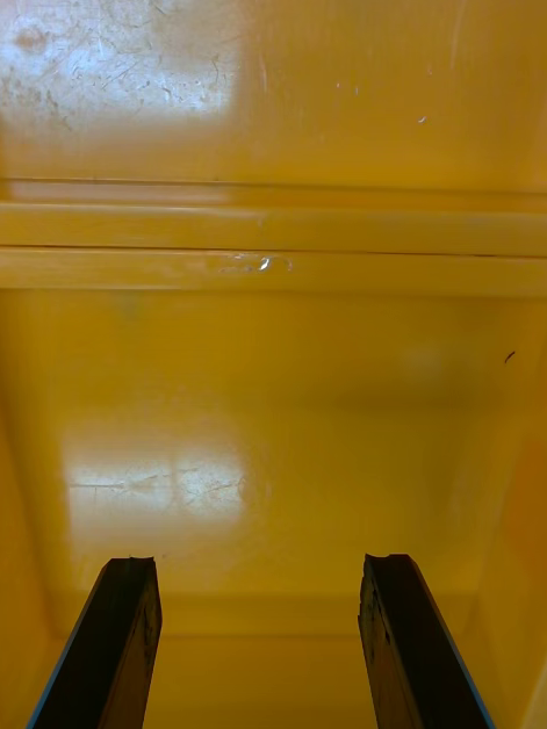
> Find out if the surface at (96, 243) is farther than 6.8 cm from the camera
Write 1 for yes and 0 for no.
1
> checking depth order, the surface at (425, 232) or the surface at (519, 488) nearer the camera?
The surface at (425, 232) is closer to the camera.
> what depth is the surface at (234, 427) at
Estimated at 25.9 cm.
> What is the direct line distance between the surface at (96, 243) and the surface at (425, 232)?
Just about 11.7 cm.
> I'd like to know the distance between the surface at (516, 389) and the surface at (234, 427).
16.0 cm or so.
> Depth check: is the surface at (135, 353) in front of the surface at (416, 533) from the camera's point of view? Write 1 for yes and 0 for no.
1
